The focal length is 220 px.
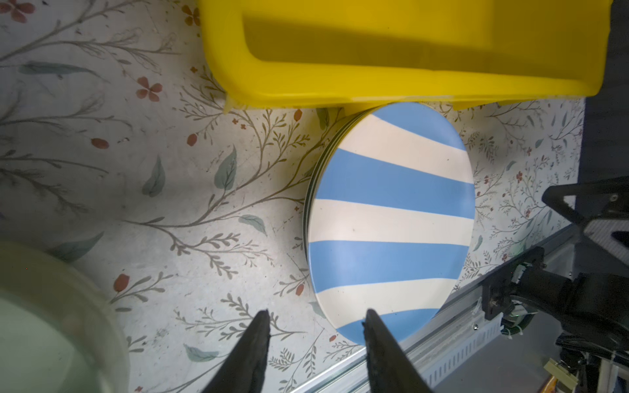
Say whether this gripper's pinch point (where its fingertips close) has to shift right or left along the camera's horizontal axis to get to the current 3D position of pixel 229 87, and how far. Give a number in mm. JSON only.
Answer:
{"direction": "left", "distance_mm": 30}

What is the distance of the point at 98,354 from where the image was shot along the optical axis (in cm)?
9.0

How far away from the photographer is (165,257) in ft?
0.510

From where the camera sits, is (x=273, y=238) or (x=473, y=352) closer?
(x=273, y=238)

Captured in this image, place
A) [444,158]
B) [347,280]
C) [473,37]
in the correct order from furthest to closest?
[473,37] > [444,158] > [347,280]

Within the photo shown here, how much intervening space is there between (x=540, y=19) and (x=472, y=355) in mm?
453

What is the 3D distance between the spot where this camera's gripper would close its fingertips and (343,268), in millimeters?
86

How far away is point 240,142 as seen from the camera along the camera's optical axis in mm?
169

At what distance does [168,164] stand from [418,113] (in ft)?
0.655

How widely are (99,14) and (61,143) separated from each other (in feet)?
0.237

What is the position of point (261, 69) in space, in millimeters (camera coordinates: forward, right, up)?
(78, -19, 42)

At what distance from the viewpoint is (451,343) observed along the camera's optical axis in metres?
0.338

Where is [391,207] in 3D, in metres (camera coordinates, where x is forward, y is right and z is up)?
(0.199, 0.069, -0.010)

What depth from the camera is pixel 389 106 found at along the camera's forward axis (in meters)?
0.175

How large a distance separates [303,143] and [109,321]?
0.521ft

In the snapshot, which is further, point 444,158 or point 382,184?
point 444,158

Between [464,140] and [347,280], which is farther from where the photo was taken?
[464,140]

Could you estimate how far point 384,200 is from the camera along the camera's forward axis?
0.193 metres

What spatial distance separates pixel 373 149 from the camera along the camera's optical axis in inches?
7.03

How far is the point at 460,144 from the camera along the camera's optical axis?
0.221 m

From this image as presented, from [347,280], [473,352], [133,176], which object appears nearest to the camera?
[133,176]

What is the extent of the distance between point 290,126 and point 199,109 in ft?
0.222

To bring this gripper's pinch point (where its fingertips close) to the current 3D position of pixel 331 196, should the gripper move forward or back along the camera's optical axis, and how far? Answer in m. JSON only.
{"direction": "forward", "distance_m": 0.067}

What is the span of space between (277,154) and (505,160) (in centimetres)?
36.6

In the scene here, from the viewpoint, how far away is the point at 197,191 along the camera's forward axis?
0.524 ft

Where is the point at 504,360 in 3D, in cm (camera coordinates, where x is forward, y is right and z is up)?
(43.1, 37.2, -30.1)

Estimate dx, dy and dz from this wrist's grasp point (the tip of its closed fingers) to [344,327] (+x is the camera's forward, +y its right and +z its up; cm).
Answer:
(8.2, 2.4, -4.7)
